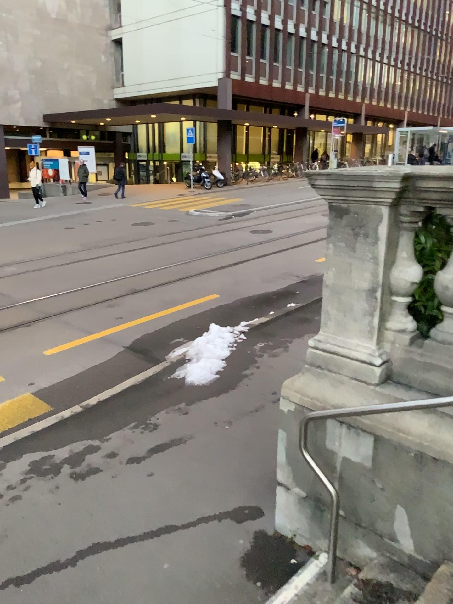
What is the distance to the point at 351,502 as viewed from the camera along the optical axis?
2.64m

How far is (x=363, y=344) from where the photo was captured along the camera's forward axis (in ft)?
8.57

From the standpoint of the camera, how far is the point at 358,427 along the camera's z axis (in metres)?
2.51

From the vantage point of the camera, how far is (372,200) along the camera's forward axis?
7.77 ft

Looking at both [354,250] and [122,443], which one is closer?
[354,250]

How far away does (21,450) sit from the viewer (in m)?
4.02

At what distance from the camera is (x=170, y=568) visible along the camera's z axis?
2.81m

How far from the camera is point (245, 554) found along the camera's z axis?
288cm

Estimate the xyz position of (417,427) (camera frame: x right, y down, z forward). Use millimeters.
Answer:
(905, 621, 2350)

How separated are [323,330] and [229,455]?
1559mm

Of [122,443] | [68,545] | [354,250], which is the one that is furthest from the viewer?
[122,443]

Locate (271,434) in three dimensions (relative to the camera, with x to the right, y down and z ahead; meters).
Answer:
(0.37, 1.12, 4.03)

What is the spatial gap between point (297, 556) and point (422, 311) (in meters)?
1.53

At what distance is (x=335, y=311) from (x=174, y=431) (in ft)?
6.85

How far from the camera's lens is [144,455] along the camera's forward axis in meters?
3.86

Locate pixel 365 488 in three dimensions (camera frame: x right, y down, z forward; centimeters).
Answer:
(72, 99, 257)

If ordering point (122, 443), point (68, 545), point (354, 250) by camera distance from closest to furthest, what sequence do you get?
1. point (354, 250)
2. point (68, 545)
3. point (122, 443)

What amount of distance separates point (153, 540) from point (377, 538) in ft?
4.32

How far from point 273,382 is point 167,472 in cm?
168

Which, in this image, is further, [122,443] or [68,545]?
[122,443]

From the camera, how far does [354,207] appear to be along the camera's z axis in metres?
2.45

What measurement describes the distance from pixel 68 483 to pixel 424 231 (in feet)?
9.53

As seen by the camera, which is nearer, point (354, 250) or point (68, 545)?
point (354, 250)
